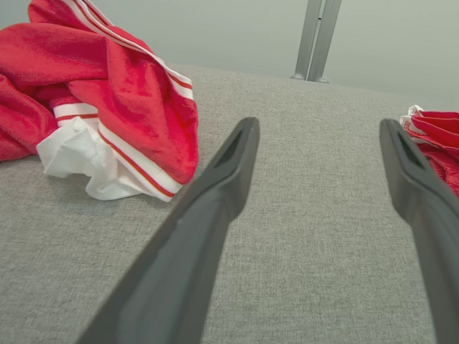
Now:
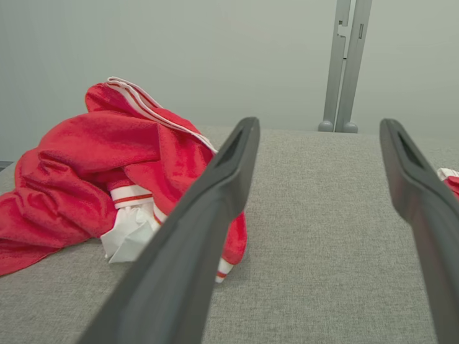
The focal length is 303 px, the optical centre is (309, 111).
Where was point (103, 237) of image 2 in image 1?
[40, 149]
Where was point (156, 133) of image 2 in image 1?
[104, 48]
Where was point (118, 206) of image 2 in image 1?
[60, 123]
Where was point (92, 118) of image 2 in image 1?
[33, 27]
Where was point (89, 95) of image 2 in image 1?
[33, 7]
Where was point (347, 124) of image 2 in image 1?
[321, 77]
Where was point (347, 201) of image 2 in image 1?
[308, 140]
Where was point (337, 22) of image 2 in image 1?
out of view
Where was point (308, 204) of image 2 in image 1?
[268, 139]
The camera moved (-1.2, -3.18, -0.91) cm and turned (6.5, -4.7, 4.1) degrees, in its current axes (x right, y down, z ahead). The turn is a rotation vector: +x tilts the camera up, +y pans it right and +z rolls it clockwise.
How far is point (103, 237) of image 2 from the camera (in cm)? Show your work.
In image 1: (40, 149)
Lens distortion: too large to triangulate
Depth ≈ 21.0 cm
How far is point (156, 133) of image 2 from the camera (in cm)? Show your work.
In image 1: (104, 48)
Lens distortion: small
Without the rotation = (104, 48) rotated by (-6.5, 4.7, -4.1) degrees = (138, 98)
Shift in y = 98 - 133 = -35 px
Pixels from centre = 98 - 111 = -13 px
Depth = (focal length * move down - pixels from centre * move ahead) / shift = (303 * (-3.18) - (-13) * (-0.91)) / (-35) = (-963.54 - 11.83) / (-35) = -975.37 / (-35) = 27.9 cm
